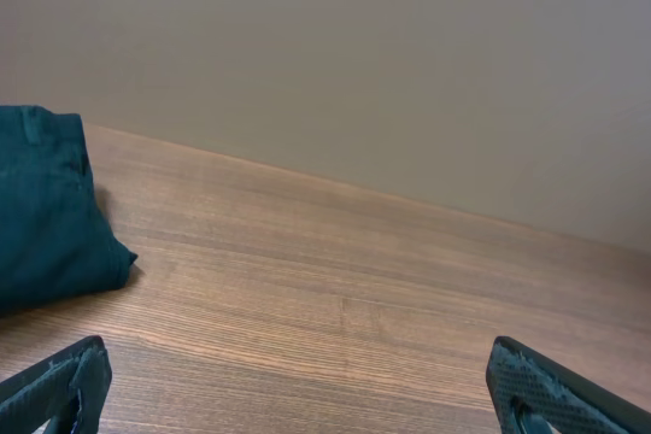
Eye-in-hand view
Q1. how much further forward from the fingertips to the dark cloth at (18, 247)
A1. Approximately 0.154 m.

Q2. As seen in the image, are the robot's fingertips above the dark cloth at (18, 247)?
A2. No.

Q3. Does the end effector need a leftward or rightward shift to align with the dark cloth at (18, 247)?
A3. Pretty sure it's left.

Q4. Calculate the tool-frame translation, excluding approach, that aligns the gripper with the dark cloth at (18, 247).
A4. You'd move 0.190 m to the left and 0.060 m down.

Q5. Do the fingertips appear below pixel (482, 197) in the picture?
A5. Yes.

